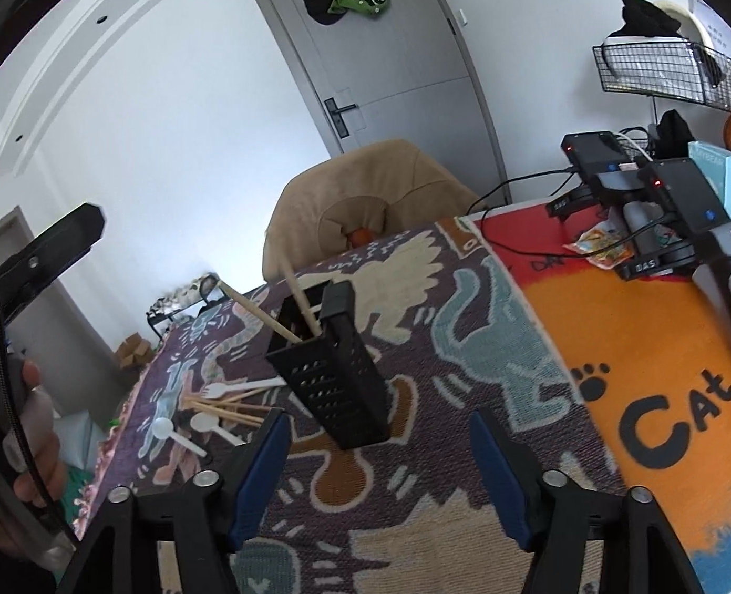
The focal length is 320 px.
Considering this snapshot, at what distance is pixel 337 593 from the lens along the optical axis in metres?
0.152

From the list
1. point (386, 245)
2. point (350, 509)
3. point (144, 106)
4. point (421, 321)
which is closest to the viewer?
point (350, 509)

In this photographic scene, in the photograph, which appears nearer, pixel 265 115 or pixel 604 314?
pixel 604 314

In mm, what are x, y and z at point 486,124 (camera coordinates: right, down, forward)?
(633, -948, 1482)

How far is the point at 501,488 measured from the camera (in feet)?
0.246

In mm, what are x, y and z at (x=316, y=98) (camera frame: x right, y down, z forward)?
(-259, -1034, 1440)

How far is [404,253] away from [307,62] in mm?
1449

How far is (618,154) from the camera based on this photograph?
0.971 feet

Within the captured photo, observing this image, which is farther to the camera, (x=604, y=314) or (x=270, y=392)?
(x=270, y=392)

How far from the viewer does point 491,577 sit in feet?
0.421

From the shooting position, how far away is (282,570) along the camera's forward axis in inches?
6.98

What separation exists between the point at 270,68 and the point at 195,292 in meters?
1.361

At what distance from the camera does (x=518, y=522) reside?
0.193 feet

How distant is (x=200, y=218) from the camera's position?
5.878 feet

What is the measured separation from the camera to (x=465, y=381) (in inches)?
10.55

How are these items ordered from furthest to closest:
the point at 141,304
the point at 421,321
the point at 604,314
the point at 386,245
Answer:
the point at 141,304 → the point at 386,245 → the point at 421,321 → the point at 604,314

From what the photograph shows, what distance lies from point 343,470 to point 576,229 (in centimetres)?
44.0

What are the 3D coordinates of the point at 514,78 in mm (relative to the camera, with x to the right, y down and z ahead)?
(564, -886, 966)

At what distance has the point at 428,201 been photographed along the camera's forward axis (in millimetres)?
632

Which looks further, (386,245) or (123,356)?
(123,356)

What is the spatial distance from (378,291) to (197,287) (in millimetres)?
1713

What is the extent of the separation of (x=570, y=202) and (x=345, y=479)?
405mm

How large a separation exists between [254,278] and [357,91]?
1304mm
